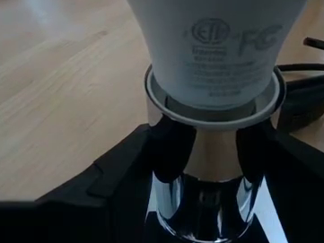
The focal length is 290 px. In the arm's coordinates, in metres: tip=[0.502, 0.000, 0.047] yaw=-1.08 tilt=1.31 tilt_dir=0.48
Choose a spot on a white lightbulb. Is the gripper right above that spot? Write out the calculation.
White lightbulb: pixel (223, 5)
Where the gripper would land: (196, 211)
Offset right in the picture: about -0.005 m (as if seen from straight overhead; perspective puts the point's pixel right of the landing spot)
Offset up in the picture: about -0.029 m (as if seen from straight overhead; perspective puts the point's pixel above the landing spot)
Picture right, in the arm's axes = (cos(yaw), sin(yaw)) = (cos(-1.08), sin(-1.08)) = (0.471, -0.882)
Picture up, in the arm's axes = (-sin(yaw), cos(yaw)) = (0.882, 0.471)
Move = offset right * picture right + offset up * picture up = -0.005 * (0.471, -0.882) + (-0.029) * (0.882, 0.471) = (-0.028, -0.009) m
New position = tip + move = (0.502, 0.000) + (-0.028, -0.009) = (0.474, -0.009) m
Length of the move = sqrt((-0.028)^2 + (-0.009)^2) = 0.029 m
Lined up (within 0.02 m)? 0.029 >= 0.02, so no
